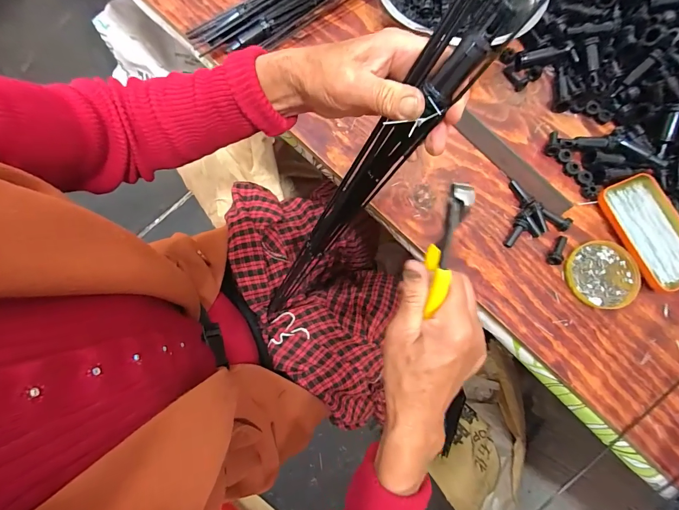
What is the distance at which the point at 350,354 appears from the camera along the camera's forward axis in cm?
53.7

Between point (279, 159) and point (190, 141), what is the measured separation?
49.0cm

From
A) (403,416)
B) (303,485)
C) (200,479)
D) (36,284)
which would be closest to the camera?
(36,284)

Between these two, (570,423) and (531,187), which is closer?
(531,187)

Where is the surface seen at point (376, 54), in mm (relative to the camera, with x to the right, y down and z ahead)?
(27, -143, 233)

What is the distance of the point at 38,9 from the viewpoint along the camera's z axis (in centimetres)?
153.1

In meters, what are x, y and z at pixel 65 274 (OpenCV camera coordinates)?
(-0.140, 0.010, 0.167)

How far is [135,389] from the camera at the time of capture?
0.657 feet

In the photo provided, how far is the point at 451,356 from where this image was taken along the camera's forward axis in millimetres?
239

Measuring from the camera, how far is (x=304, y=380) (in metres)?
0.49

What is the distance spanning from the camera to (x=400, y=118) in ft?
0.78

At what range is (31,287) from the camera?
0.504 feet

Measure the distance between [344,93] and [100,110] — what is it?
22.0cm

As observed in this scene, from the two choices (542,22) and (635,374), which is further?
(542,22)

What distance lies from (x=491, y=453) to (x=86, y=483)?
1.12 meters

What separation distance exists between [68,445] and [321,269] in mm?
488

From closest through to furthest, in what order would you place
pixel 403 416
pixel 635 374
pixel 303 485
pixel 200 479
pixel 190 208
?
pixel 200 479, pixel 403 416, pixel 635 374, pixel 303 485, pixel 190 208

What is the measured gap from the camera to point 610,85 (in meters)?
0.46

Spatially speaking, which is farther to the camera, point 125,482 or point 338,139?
point 338,139

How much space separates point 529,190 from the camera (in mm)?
429

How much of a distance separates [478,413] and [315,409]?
74.1cm

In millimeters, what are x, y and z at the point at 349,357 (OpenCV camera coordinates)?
(16, 168, 534)

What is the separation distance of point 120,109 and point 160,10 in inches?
12.68
